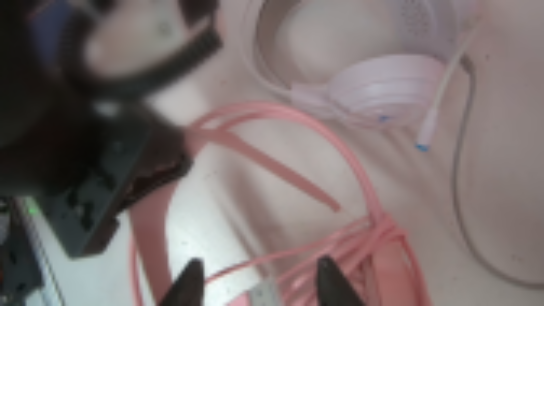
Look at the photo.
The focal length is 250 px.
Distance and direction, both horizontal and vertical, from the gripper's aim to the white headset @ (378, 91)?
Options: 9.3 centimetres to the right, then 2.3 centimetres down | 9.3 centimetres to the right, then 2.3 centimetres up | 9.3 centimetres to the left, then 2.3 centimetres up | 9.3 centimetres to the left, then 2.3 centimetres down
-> 9.3 centimetres to the right, then 2.3 centimetres up
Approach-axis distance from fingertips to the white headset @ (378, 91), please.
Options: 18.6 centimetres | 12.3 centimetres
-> 12.3 centimetres
